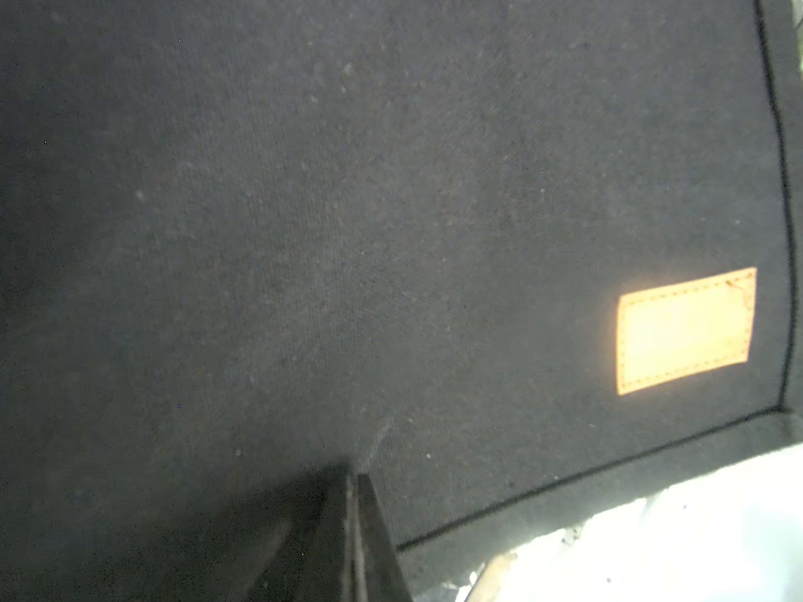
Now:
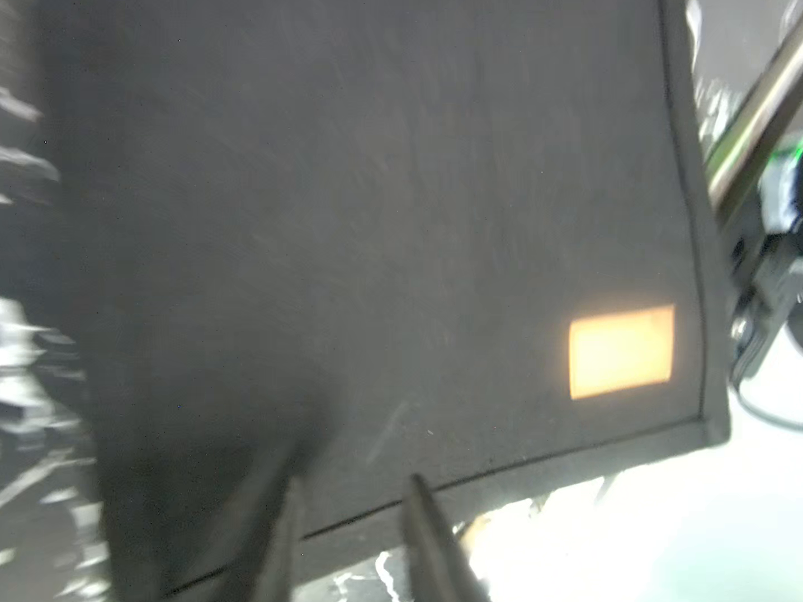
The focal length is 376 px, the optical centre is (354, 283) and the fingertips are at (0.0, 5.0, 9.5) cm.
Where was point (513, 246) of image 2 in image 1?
[540, 191]
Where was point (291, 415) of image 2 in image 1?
[222, 464]
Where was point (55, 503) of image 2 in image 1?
out of view
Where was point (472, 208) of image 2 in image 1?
[482, 138]
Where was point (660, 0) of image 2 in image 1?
out of view
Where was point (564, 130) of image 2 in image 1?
[611, 15]
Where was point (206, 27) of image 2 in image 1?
out of view
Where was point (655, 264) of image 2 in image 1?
[732, 210]
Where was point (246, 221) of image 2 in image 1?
[119, 166]
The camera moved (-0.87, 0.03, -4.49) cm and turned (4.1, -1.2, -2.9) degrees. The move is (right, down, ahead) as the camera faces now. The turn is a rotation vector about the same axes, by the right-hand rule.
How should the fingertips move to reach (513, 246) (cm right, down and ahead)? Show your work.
Match in image 1: (540, 191)
Lens distortion: small
Corrected for the turn = (540, 191) rotated by (-4.1, 1.2, 2.9) degrees = (551, 228)
Shift in x = 551 − 513 = 38 px
Pixels from centre = 551 − 354 = 197 px
Depth = (focal length × move right − pixels from centre × move ahead) / shift = (376 × (-0.87) − 197 × (-4.49)) / 38 = (-327.12 − (-884.53)) / 38 = 557.41 / 38 = 14.7 cm
Right of the camera = (x − centre x) × depth / focal length = (513 − 354) × 14.7 / 376 = 6.2 cm
Down from the camera = (y − centre y) × depth / focal length = (246 − 283) × 14.7 / 376 = -1.4 cm
From the fingertips = (right, down, depth) − fingertips = (6.2, -1.4, 14.7) − (0.0, 5.0, 9.5) = (6.2, -6.4, 5.2) cm
Between the fingers? no
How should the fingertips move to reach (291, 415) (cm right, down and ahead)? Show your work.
Match in image 1: (222, 464)
Lens distortion: small
Corrected for the turn = (222, 464) rotated by (-4.1, 1.2, 2.9) degrees = (216, 490)
Shift in x = 216 − 291 = -75 px
Pixels from centre = 216 − 354 = -138 px
Depth = (focal length × move right − pixels from centre × move ahead) / shift = (376 × (-0.87) − (-138) × (-4.49)) / (-75) = (-327.12 − 619.62) / (-75) = -946.74 / (-75) = 12.6 cm
Right of the camera ≈ -2.1 cm
Down from the camera ≈ 4.1 cm
From the fingertips = (right, down, depth) − fingertips = (-2.1, 4.1, 12.6) − (0.0, 5.0, 9.5) = (-2.1, -0.9, 3.1) cm
Between the fingers? no
